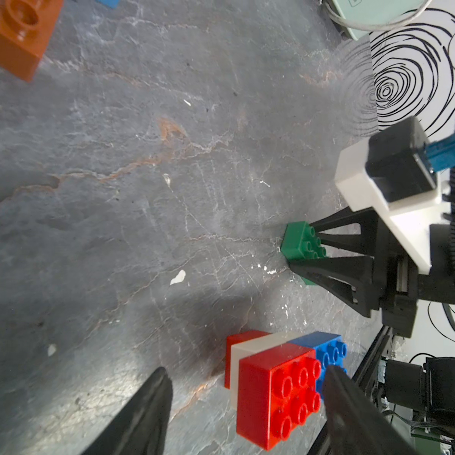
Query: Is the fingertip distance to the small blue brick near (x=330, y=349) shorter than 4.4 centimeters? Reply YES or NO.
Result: NO
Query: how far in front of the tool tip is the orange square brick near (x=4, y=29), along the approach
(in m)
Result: 0.040 meters
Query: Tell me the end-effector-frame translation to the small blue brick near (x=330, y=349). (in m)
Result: 0.055 meters right, then 0.051 meters down, then 0.052 meters forward
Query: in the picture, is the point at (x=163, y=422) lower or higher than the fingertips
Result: lower
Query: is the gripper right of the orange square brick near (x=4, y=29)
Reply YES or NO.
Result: YES
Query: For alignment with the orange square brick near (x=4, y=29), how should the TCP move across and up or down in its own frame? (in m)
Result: 0.079 meters left, then 0.106 meters up
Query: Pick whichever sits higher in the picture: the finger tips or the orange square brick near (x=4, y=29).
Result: the orange square brick near (x=4, y=29)
